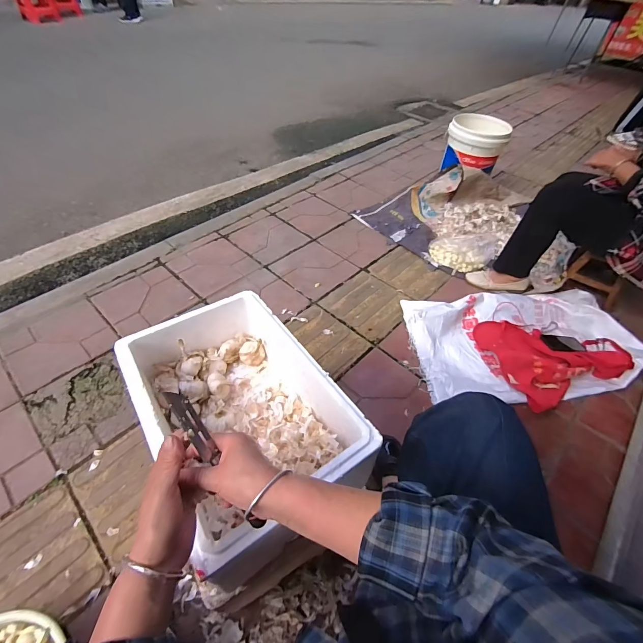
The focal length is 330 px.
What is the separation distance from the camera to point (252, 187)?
6.578 ft

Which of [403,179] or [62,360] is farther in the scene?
[403,179]

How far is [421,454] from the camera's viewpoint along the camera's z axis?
1.773 feet

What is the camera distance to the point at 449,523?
0.964 ft

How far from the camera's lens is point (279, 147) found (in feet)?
7.607

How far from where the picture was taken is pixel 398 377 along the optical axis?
1.096m

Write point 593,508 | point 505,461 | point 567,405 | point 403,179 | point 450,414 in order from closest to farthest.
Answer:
point 505,461, point 450,414, point 593,508, point 567,405, point 403,179

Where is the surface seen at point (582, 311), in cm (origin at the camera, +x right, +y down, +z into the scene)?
(101.8, -4.1, 127.8)

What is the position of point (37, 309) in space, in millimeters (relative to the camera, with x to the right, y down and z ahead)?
(-1059, -46, 1222)

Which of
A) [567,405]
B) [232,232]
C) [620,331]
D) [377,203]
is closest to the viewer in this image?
[567,405]

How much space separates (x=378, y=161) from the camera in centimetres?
218.0

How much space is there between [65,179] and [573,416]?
2373mm

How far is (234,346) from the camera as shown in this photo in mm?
756

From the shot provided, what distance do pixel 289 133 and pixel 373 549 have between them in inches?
105.95

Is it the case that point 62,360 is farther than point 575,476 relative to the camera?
Yes

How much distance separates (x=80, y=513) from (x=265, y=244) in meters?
1.153

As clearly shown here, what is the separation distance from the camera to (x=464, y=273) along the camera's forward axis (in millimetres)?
1444

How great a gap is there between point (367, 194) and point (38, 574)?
1.947m

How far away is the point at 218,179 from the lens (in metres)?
2.096

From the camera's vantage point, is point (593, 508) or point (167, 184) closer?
point (593, 508)

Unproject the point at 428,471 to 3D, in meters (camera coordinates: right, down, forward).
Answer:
(0.169, 0.238, 0.520)

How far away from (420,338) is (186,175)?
1.688 meters

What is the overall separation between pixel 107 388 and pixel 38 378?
8.60 inches
